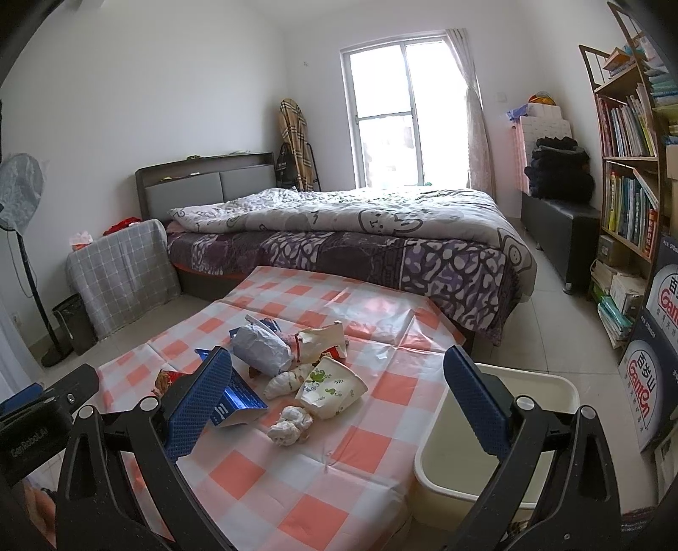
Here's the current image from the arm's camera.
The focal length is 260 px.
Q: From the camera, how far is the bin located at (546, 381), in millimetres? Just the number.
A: 289
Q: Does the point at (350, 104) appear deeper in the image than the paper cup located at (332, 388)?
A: Yes.
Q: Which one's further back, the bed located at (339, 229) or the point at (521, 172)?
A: point at (521, 172)
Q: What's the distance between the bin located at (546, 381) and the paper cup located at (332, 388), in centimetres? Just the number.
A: 33.8
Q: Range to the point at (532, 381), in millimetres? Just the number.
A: 304
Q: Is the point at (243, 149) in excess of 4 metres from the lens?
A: No.
